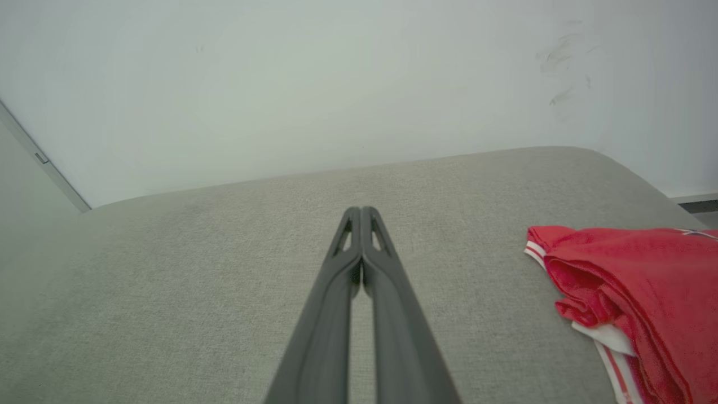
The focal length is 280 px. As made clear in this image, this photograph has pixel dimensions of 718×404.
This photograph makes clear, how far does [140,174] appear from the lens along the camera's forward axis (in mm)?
802

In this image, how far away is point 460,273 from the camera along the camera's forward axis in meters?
0.269

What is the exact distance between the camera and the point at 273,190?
1.612ft

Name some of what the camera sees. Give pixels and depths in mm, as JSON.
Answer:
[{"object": "garment", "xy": [636, 286], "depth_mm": 182}]

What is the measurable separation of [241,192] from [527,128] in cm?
63.4

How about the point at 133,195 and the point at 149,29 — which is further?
the point at 133,195

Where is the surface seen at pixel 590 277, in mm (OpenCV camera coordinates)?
(180, 59, 210)

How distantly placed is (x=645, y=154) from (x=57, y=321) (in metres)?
1.126

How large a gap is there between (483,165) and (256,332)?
395 millimetres

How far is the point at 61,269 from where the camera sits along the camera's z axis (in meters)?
0.407

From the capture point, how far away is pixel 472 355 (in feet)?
0.696

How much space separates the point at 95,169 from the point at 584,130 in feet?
4.403

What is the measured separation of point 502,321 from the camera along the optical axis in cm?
22.8

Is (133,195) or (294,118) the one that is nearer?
(294,118)

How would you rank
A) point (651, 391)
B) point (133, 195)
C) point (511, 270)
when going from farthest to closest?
point (133, 195)
point (511, 270)
point (651, 391)

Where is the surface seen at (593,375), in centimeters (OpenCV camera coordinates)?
(16.6, 12.3, 18.7)

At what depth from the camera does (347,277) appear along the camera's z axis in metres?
0.074

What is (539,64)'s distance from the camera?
55.0 centimetres
